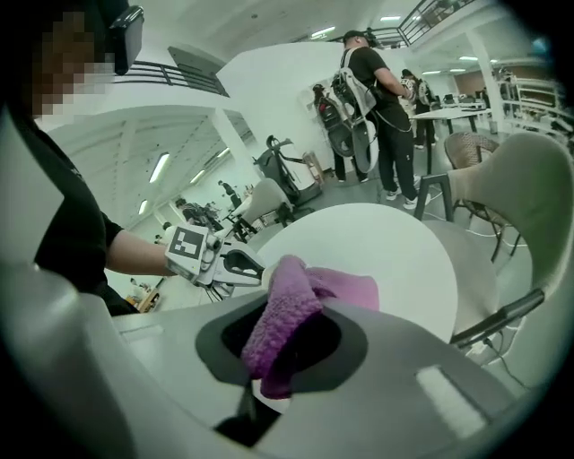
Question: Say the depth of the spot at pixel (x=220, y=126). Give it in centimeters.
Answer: About 221.1cm

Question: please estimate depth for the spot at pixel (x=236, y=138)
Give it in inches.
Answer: About 93.0in

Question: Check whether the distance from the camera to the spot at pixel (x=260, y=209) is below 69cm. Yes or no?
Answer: No

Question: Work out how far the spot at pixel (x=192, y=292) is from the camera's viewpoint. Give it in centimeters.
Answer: About 255.0cm

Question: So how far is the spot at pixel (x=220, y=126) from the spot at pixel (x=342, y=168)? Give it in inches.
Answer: About 98.3in

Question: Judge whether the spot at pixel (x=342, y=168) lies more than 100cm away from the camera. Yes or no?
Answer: Yes

